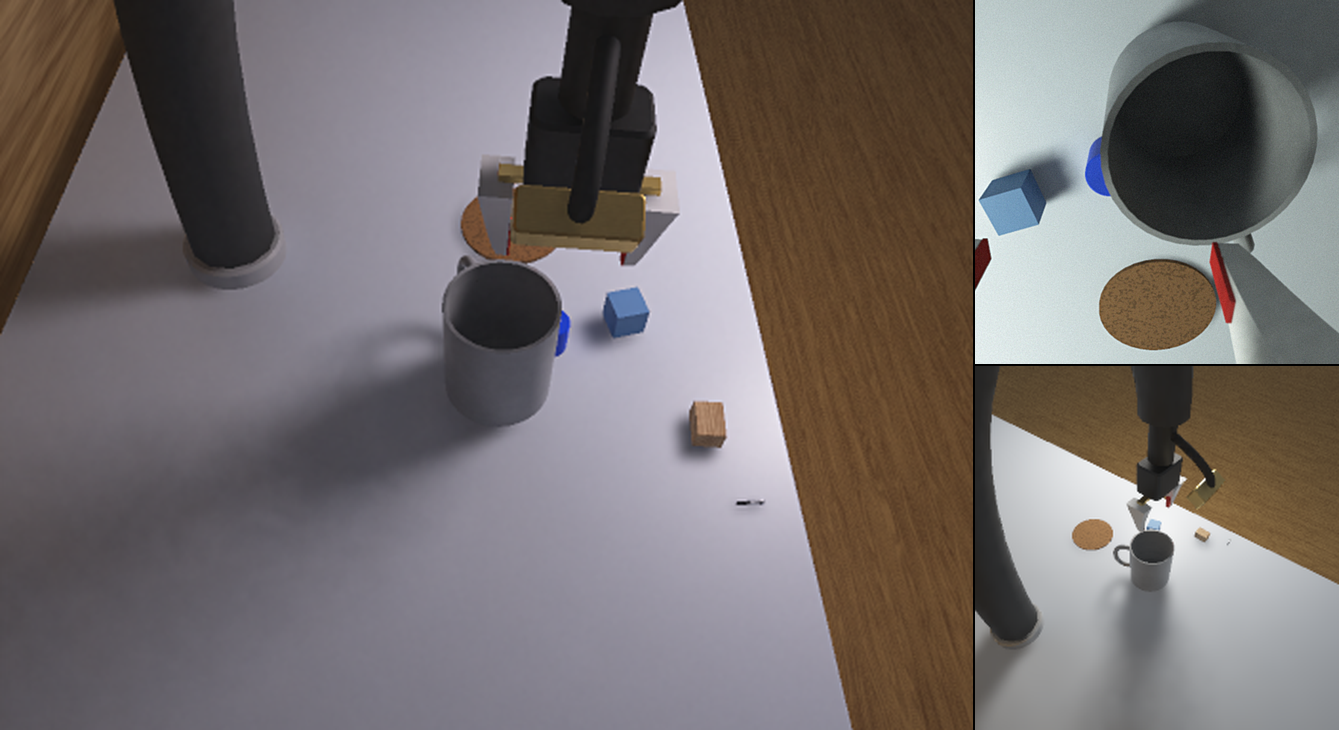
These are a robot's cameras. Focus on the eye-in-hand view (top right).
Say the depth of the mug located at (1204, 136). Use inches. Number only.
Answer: 10.1
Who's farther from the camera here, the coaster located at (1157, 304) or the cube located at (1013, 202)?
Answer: coaster
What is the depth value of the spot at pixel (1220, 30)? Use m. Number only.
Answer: 0.231
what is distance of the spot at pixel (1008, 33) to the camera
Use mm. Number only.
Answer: 221
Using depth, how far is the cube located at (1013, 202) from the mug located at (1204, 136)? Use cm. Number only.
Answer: 13.1
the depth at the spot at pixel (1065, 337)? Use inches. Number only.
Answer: 13.1
